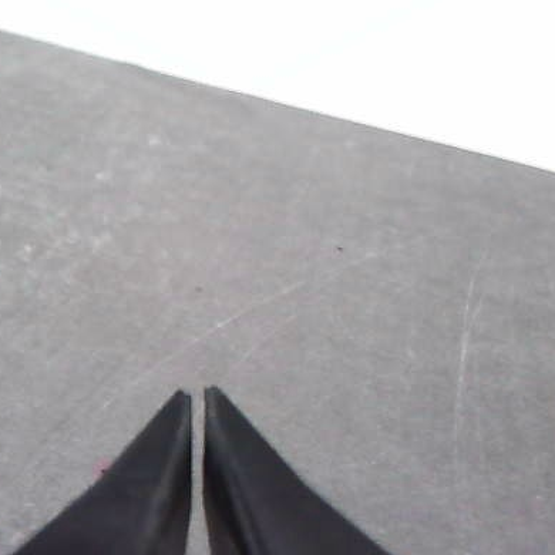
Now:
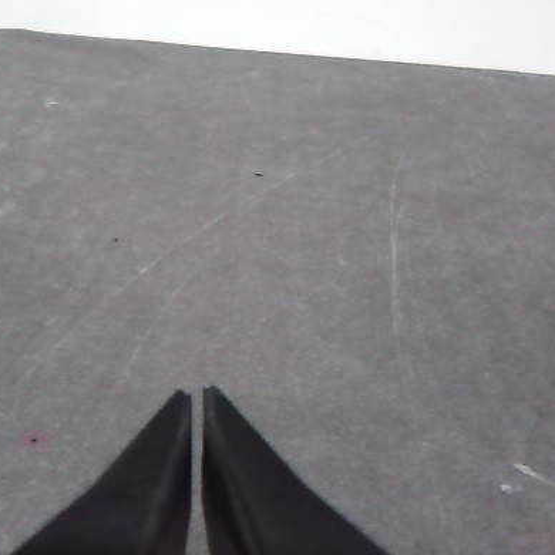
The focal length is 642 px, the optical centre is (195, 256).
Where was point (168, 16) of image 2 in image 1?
[275, 75]
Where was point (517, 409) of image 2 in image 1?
out of view
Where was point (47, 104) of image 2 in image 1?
[151, 143]
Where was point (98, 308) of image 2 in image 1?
[175, 353]
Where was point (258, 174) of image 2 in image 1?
[339, 248]
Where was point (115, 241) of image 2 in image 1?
[198, 290]
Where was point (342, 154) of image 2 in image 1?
[424, 242]
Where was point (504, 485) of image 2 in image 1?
out of view
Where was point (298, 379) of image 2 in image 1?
[353, 463]
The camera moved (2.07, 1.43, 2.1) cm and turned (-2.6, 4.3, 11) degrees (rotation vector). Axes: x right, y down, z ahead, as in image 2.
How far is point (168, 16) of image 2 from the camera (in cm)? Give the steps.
Match in image 1: (275, 75)
Lens distortion: small
Without the rotation = (275, 75) rotated by (2.6, -4.3, -11) degrees = (188, 37)
Parallax in y = 37 - 16 = 21 px
Pixels from centre = 37 - 256 = -219 px
Depth = (focal length * move down - pixels from centre * move ahead) / parallax = (642 * 1.43 - (-219) * 2.1) / 21 = (918.06 - (-459.9)) / 21 = 1377.96 / 21 = 65.6 cm
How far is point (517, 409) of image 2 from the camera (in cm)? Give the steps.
Match in image 1: out of view, so can't triangulate
Depth by eye ≈ 28.3 cm
